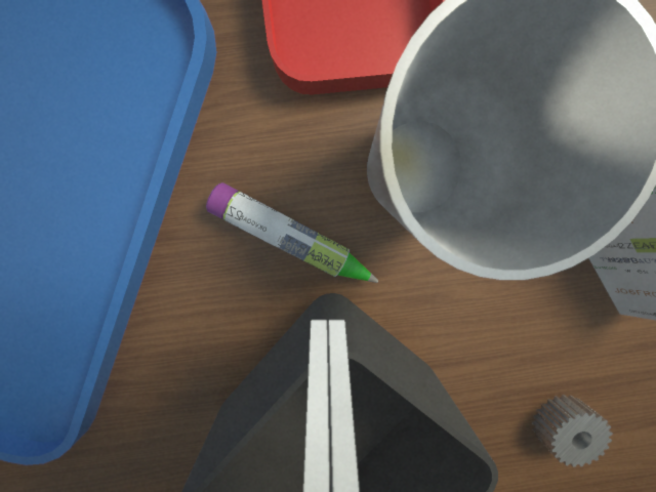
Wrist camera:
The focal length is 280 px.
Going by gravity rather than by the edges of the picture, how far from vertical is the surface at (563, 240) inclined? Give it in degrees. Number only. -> 8
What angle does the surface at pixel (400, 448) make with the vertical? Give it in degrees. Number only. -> 0
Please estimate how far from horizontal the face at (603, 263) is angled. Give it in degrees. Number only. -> 72
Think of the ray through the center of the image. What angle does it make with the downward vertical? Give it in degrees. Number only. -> 10
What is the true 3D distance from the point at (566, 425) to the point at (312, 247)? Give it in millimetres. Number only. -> 200
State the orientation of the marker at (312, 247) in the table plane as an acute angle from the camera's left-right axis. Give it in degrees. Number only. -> 28
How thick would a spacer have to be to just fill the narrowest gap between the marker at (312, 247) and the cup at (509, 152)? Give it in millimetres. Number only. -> 31
